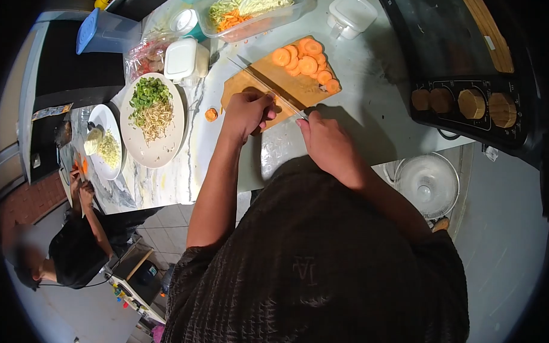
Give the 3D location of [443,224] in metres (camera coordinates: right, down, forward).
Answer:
(1.518, 0.461, 1.075)

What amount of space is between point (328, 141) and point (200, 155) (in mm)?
299

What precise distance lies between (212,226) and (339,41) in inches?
17.00

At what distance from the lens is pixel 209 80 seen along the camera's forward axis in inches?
13.98

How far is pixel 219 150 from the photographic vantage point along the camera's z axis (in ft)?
0.932

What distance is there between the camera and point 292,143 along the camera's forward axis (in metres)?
0.388

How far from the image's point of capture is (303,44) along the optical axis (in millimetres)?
289

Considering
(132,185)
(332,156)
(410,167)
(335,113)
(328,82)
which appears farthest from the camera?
(410,167)

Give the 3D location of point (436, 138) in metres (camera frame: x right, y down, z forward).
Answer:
(0.417, -0.087, 0.333)

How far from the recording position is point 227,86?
347 millimetres

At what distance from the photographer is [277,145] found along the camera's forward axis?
1.291 ft

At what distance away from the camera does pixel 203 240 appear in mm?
279

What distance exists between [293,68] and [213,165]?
0.765ft

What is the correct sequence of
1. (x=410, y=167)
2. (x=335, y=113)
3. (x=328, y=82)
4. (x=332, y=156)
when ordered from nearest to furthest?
(x=332, y=156), (x=328, y=82), (x=335, y=113), (x=410, y=167)

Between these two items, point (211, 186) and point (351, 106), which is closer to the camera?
point (211, 186)

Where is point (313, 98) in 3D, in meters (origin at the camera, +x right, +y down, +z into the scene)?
(0.076, -0.143, 0.336)

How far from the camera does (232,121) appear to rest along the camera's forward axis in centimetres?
28.1

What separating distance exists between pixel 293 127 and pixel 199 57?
10.57 inches

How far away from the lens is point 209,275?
20.6 cm

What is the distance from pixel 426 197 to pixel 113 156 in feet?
5.120

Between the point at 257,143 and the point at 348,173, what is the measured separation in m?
0.205

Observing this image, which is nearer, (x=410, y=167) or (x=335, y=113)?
(x=335, y=113)
